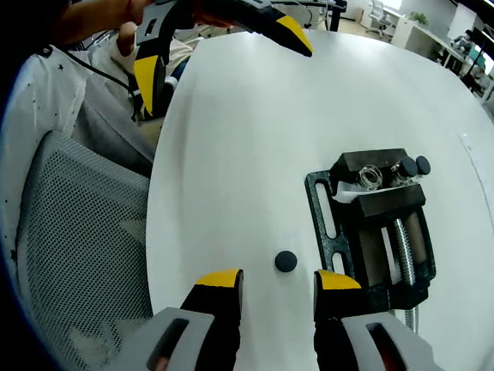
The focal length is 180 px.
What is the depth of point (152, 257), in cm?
15.4
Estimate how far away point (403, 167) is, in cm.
12.1
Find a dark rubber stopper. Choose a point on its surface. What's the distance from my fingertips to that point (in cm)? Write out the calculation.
Where the fingertips would meet: at (278, 266), depth ≈ 12.5 cm
Dark rubber stopper: at (286, 260), depth ≈ 14.2 cm
Forward = object depth - fingertip depth = 14.2 - 12.5 = 1.7 cm
Right of the fingertips ≈ 0.8 cm
Down from the fingertips ≈ 0.3 cm
Straight-line distance = √(forward² + right² + down²) = √(1.7² + 0.8² + 0.3²) = 1.9 cm
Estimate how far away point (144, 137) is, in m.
0.29
